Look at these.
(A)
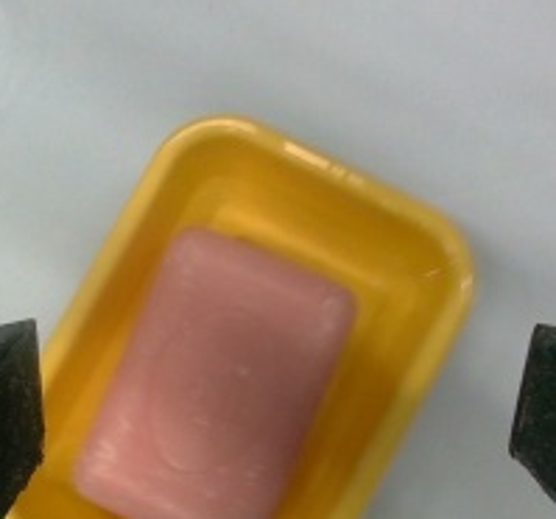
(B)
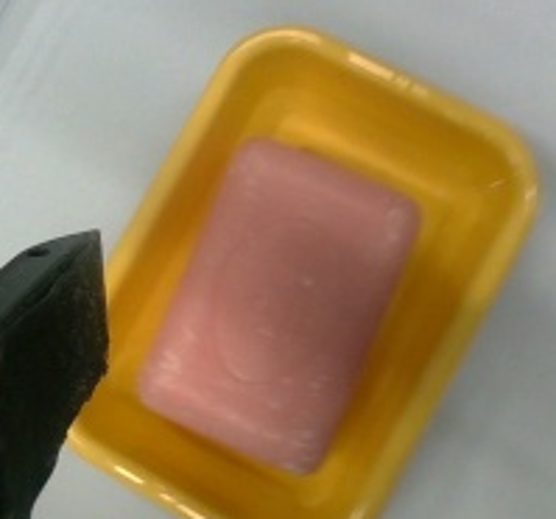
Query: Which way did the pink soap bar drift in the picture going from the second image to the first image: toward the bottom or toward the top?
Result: toward the bottom
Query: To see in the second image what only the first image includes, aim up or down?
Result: up
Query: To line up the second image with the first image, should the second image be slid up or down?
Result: down
